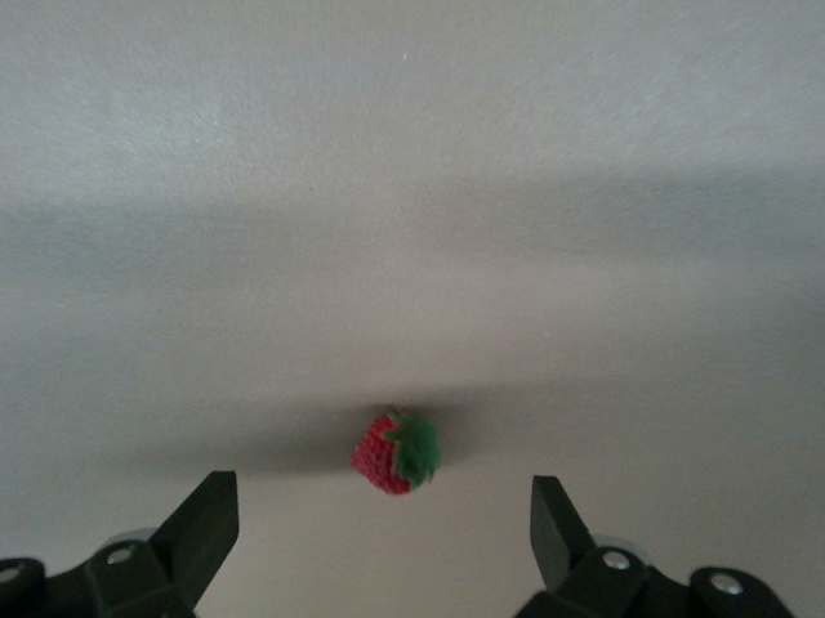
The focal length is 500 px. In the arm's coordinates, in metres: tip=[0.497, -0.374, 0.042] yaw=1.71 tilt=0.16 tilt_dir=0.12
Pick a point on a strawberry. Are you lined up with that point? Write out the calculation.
Strawberry: at (396, 453)
Spot straight below the gripper: (389, 464)
Gap right in the image ≈ 0.002 m
Gap up in the image ≈ 0.003 m
Image right, in the arm's axes = (cos(yaw), sin(yaw)) = (cos(1.71), sin(1.71)) = (-0.139, 0.990)
Image up, in the arm's axes = (-sin(yaw), cos(yaw)) = (-0.990, -0.139)
Move = gap right × image right + gap up × image up = 0.002 × (-0.139, 0.990) + 0.003 × (-0.990, -0.139) = (-0.003, 0.002) m
New position = tip + move = (0.497, -0.374) + (-0.003, 0.002) = (0.494, -0.372) m
Length of the move = √((-0.003)² + 0.002²) = 0.004 m
Lined up (within 0.02 m)? 0.004 < 0.02, so yes
